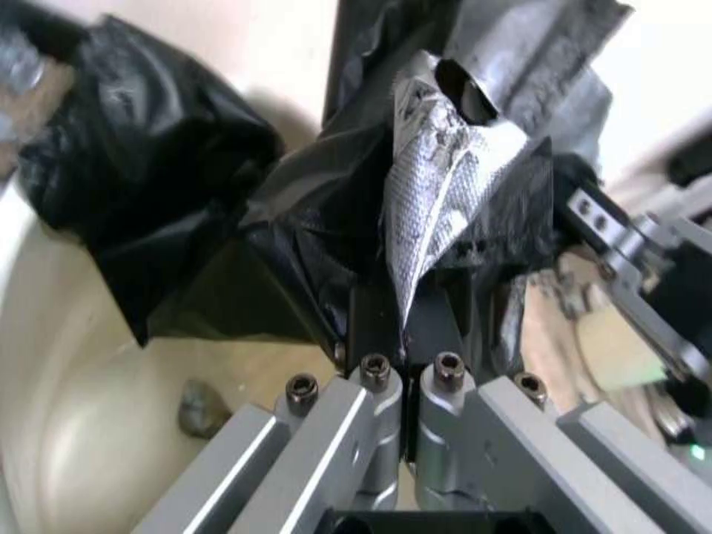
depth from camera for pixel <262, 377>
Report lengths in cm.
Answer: ~39.4 cm
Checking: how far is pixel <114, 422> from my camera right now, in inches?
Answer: ~13.6 in
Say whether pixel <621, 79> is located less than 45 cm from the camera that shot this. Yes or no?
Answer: no
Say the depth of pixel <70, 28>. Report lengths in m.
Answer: ~0.408 m
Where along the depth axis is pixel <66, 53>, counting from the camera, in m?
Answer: ~0.421 m
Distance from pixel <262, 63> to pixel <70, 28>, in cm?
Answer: ~22.0 cm
